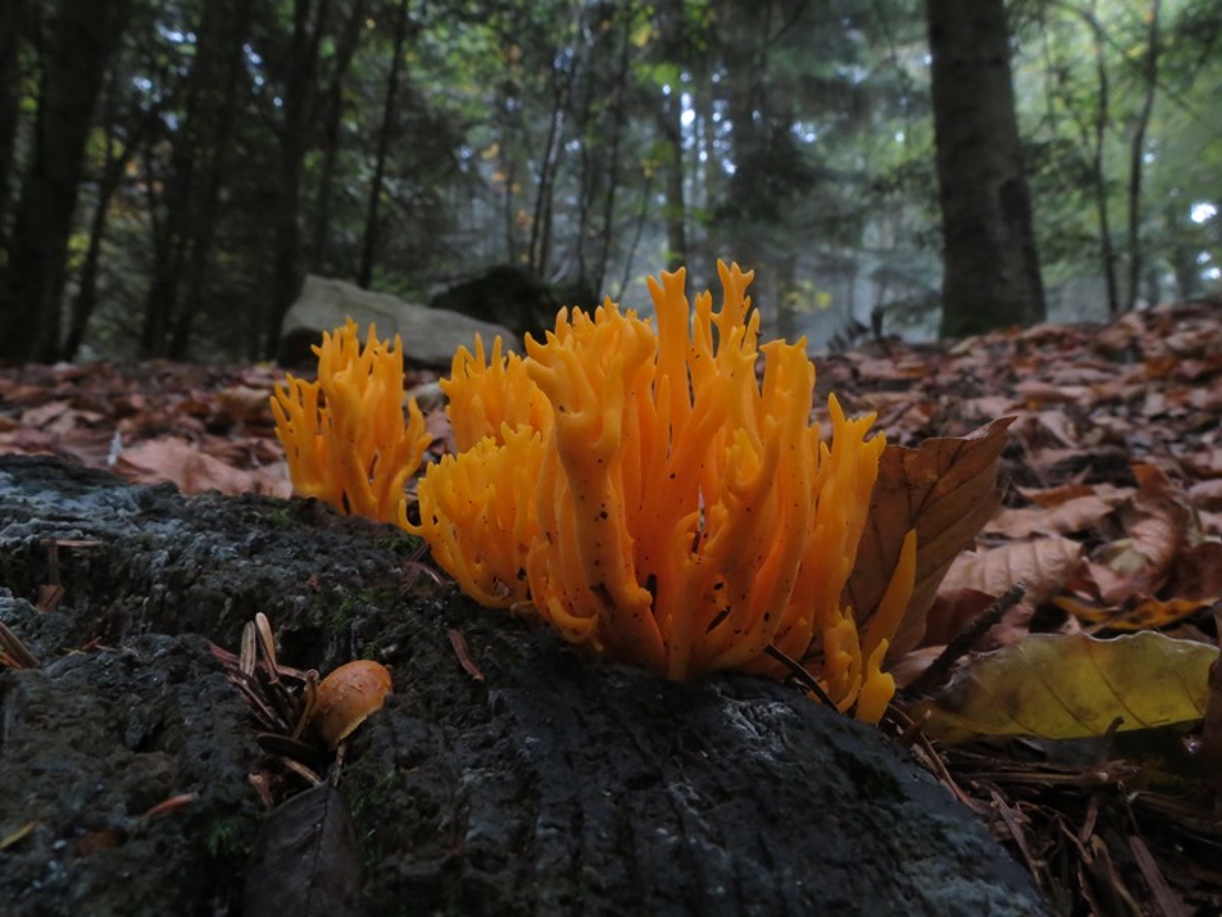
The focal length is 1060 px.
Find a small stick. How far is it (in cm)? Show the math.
Location: (964, 642)
Endpoints: (909, 696), (1022, 584)
Span in pixels = √((1022 - 909)² + (696 - 584)²) = 159 px
True span ≈ 4.0 cm
Distance = focal length · true span / span in pixels = 1060 · 4.0 / 159 = 26.7 cm
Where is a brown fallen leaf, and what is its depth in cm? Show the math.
Location: (935, 515)
Endpoints: (859, 625), (1002, 417)
Span in pixels = √((1002 - 859)² + (625 - 417)²) = 252 px
True span ≈ 6.5 cm
Distance = focal length · true span / span in pixels = 1060 · 6.5 / 252 = 27.3 cm
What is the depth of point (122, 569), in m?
0.286
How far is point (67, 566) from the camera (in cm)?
29.0
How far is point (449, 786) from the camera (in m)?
0.206
